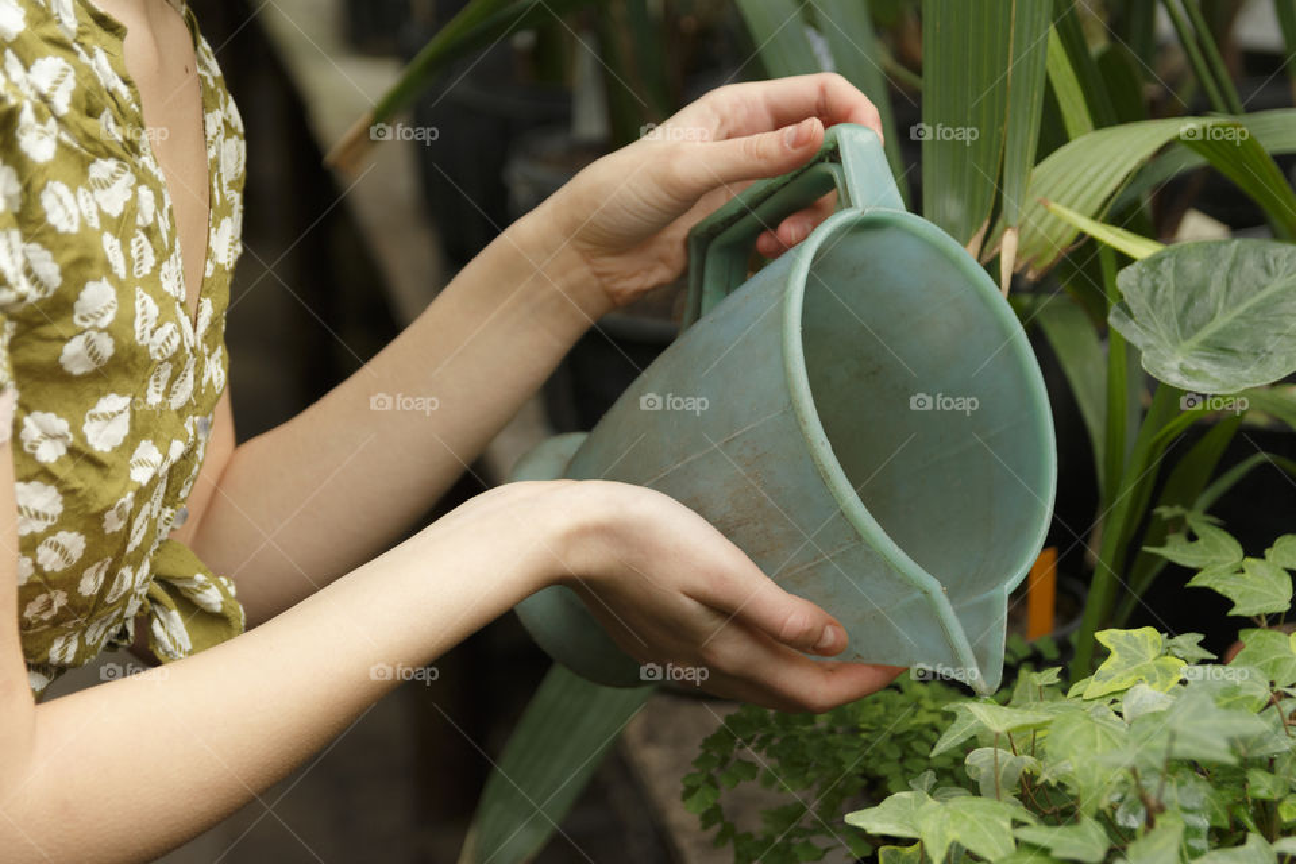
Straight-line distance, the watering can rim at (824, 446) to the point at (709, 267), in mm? 224 mm
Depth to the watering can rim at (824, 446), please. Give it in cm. 88.7 cm
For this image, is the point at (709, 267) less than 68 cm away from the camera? no
